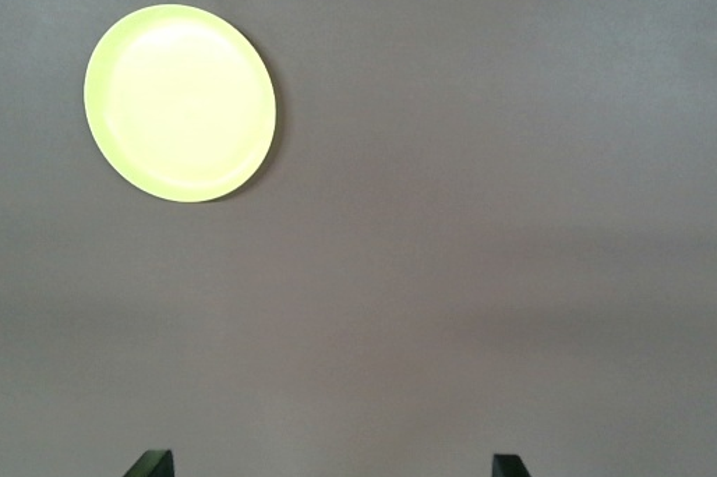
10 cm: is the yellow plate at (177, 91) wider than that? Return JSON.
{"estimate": true}

